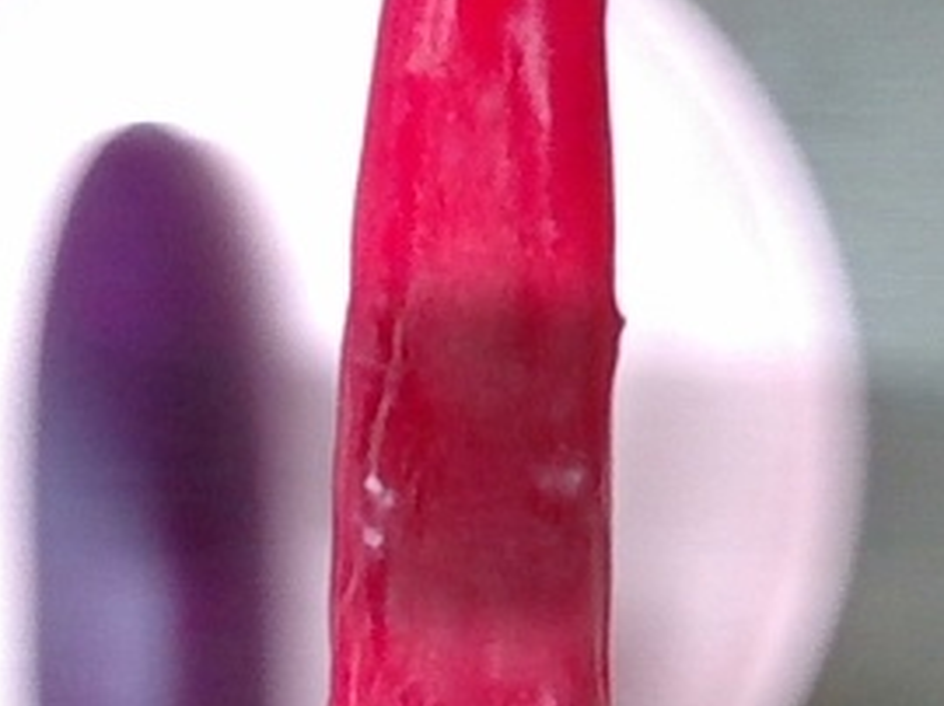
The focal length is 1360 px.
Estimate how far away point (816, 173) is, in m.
0.23
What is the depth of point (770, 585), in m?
0.22
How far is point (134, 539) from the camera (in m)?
0.20
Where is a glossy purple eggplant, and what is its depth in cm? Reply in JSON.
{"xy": [148, 368], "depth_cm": 20.3}
